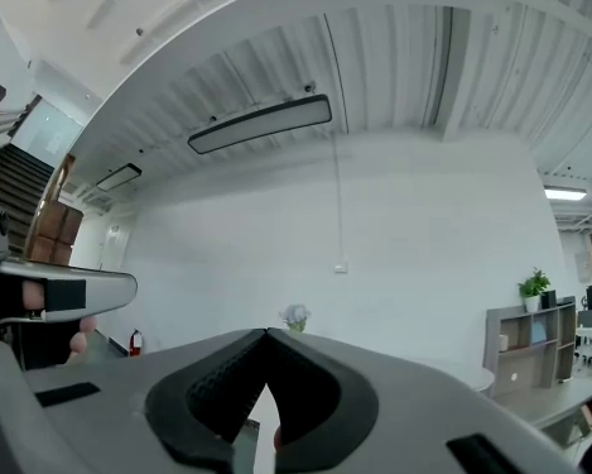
Operator: distance camera the spot at x=173, y=162
[centimetres] Digits only.
Robot: 213
Operator: Check whether the distance from the camera to the spot at x=356, y=290 is below 180 cm. Return a boolean.
Robot: True
Operator: Which one is deeper in the image, the spot at x=184, y=250 or the spot at x=399, y=290?
Robot: spot at x=184, y=250
